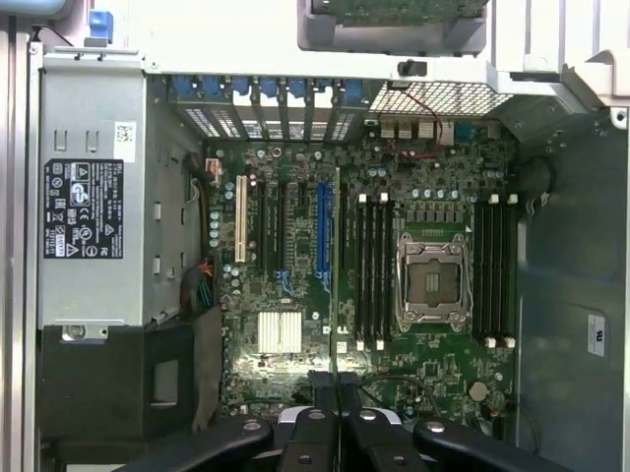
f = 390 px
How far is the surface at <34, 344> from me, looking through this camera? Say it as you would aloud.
Two hundred forty-one millimetres.
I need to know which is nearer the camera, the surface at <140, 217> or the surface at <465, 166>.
The surface at <140, 217>.
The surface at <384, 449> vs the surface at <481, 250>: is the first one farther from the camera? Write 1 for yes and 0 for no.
0
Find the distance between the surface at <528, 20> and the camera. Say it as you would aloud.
Four hundred thirty-one millimetres.
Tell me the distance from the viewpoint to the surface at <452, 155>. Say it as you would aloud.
Four hundred six millimetres.
